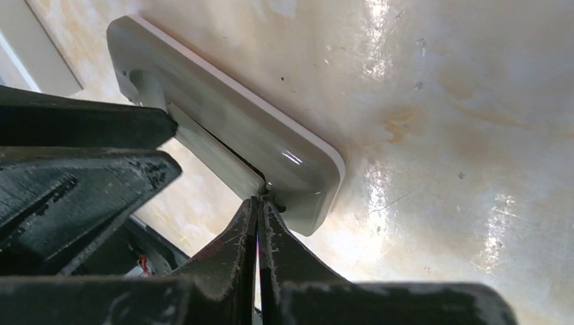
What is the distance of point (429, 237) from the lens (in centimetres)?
13.4

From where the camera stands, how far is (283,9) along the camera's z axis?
0.119 metres

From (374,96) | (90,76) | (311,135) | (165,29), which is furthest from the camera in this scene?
(90,76)

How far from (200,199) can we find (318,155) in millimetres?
145

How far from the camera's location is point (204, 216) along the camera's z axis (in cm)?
26.9

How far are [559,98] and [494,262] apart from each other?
0.060 meters

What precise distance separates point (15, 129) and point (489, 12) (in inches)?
6.39

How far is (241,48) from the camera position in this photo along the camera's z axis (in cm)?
14.2

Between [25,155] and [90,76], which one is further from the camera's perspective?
[90,76]

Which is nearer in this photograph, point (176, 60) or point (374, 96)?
point (374, 96)

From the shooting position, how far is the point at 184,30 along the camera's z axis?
160 mm

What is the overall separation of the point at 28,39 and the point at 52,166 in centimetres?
21.8

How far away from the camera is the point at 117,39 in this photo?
0.174 m

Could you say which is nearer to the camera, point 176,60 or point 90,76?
point 176,60

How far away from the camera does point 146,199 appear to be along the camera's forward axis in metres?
0.137

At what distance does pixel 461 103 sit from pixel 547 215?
38 mm

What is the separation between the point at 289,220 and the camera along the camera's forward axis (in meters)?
0.154

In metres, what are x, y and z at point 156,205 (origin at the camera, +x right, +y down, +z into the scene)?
(-0.119, 0.040, 0.335)

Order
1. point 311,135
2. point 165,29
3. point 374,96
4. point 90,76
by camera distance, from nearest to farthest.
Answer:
point 374,96, point 311,135, point 165,29, point 90,76

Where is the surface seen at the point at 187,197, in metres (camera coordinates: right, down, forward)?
(-0.073, 0.025, 0.271)

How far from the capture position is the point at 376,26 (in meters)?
0.102

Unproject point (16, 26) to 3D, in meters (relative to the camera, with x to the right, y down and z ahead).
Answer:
(-0.203, -0.102, 0.264)

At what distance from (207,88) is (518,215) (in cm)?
11.4
